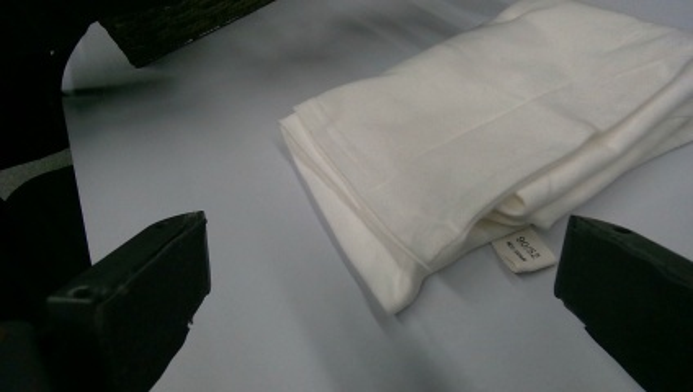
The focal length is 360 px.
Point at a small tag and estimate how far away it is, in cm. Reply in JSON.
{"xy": [523, 250], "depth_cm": 16.4}
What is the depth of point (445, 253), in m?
0.144
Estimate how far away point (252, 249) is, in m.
0.197
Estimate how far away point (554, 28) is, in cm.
21.1
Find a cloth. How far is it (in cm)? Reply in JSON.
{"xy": [453, 151], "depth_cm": 17.7}
